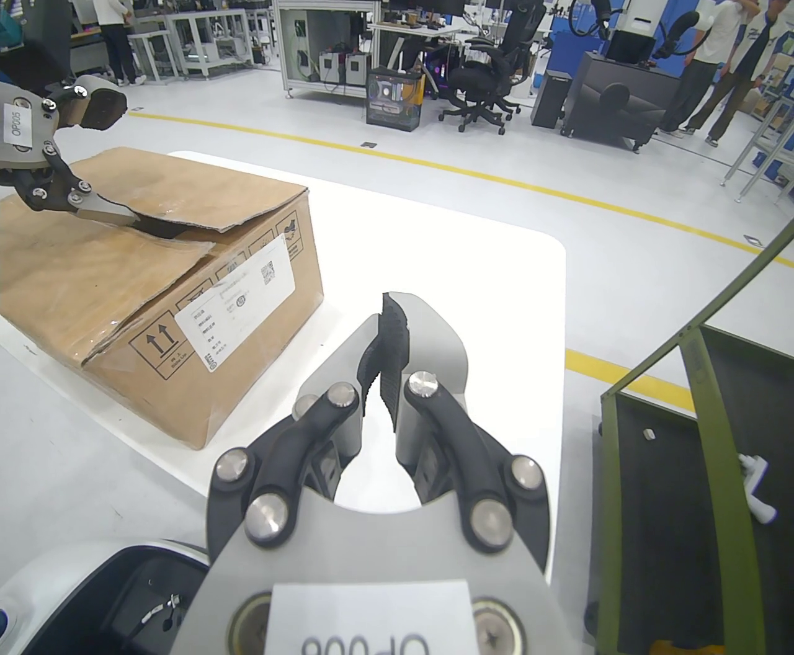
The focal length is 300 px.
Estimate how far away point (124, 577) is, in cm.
48.0
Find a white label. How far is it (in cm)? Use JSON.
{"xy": [230, 310], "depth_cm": 26.4}
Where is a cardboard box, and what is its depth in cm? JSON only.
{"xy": [175, 326], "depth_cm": 21.8}
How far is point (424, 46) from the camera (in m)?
2.90
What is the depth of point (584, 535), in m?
0.75
